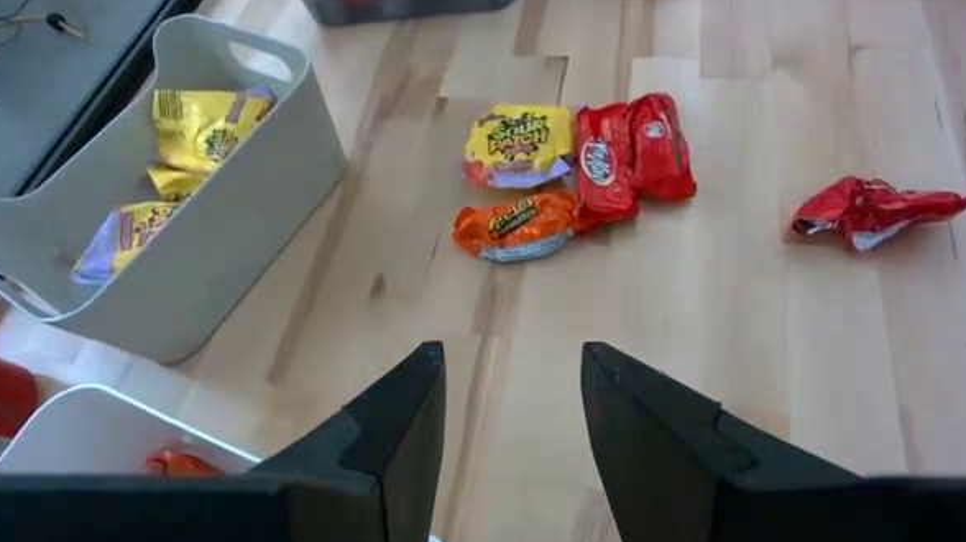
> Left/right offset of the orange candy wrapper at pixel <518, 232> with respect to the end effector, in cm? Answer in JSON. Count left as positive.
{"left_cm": -1.8}
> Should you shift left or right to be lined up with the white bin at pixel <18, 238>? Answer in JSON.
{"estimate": "left"}
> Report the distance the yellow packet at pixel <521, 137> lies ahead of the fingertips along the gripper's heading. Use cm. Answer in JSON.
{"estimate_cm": 24.4}
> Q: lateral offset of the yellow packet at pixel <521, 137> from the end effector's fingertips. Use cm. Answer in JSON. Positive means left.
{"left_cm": -2.3}
